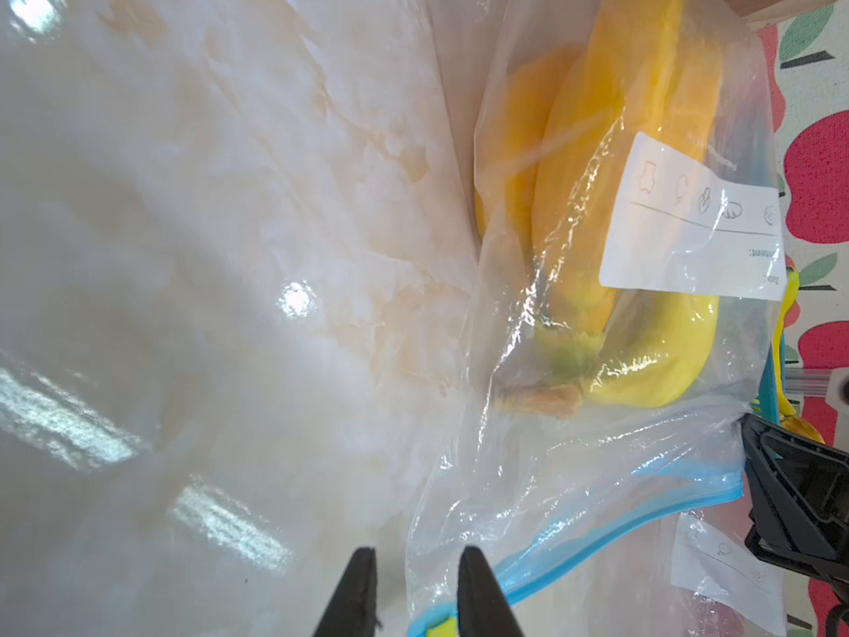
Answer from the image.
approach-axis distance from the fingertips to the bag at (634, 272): 0.103 metres.
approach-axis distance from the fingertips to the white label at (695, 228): 0.116 metres.
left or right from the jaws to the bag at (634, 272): Right.
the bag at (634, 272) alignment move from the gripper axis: Right by 0.085 metres, up by 0.023 metres.
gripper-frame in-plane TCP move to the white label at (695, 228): Right by 0.113 metres, up by 0.036 metres.
